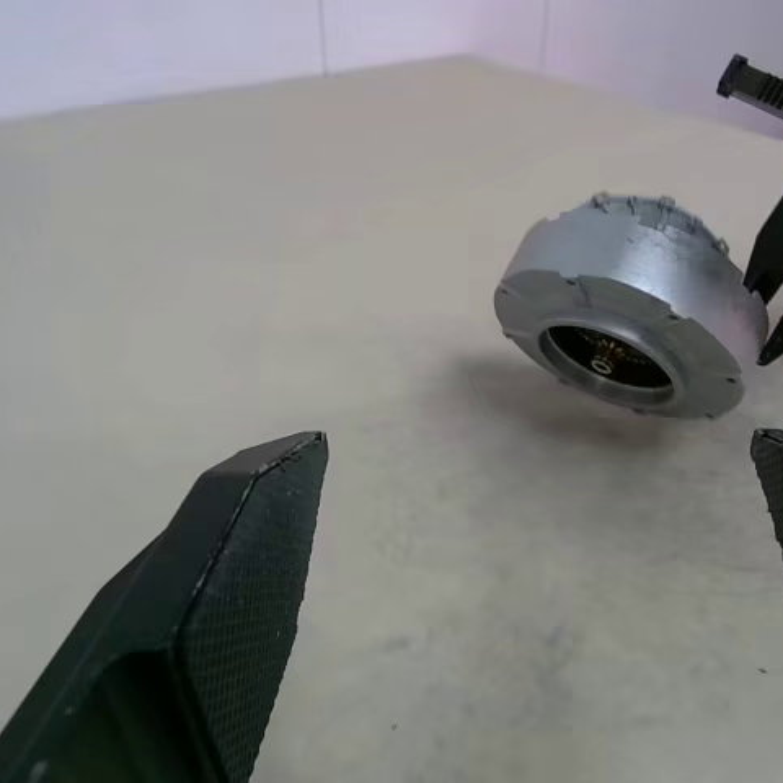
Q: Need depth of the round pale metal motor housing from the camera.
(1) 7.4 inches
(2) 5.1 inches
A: 1
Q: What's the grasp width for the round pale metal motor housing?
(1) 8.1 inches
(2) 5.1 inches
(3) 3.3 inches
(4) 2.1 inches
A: 3
